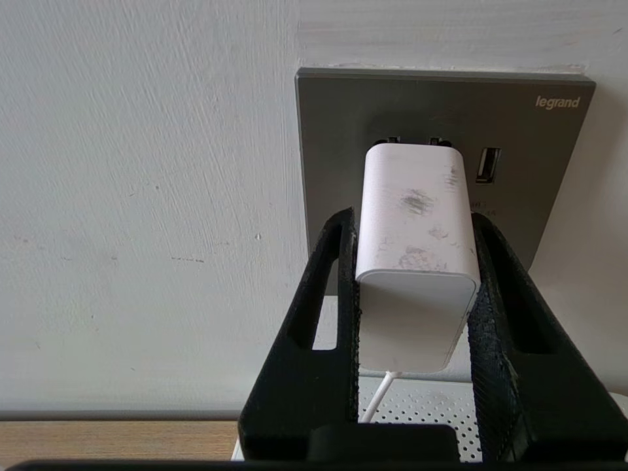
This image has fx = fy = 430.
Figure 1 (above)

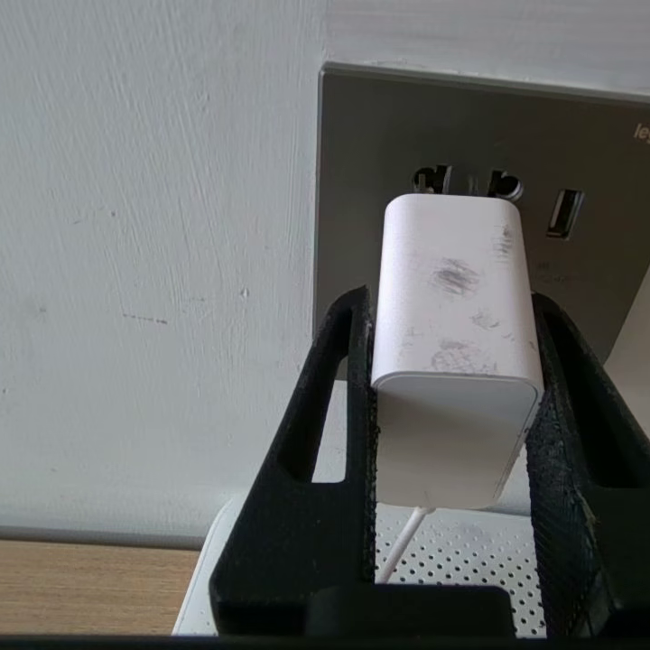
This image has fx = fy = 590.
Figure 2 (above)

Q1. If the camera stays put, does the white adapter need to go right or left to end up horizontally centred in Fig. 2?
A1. Left.

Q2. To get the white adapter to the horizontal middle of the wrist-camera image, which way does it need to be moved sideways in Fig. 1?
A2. Left.

